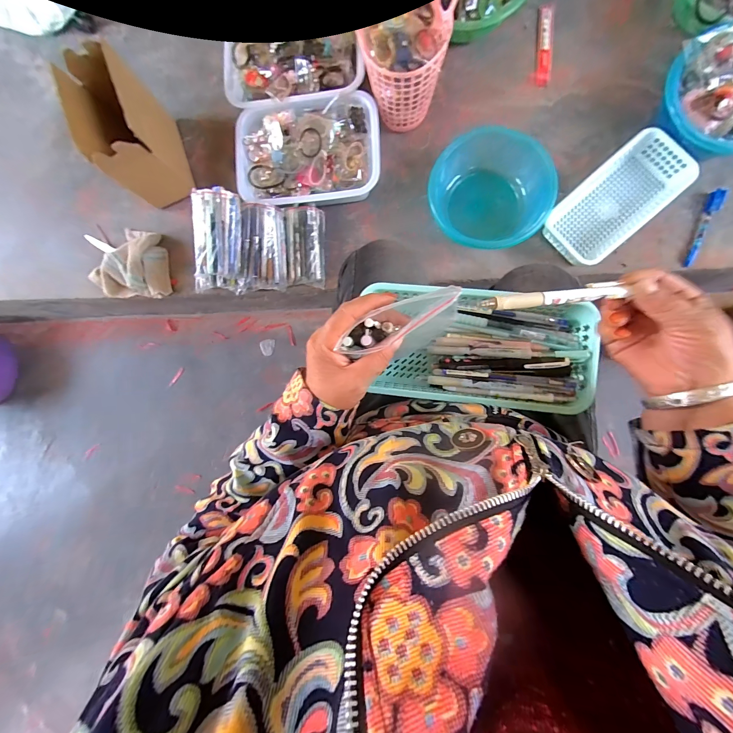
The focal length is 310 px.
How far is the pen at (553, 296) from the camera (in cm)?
25.3
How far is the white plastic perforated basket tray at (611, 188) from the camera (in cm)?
61.0
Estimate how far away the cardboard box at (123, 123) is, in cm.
63.5
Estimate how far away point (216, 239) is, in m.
0.572
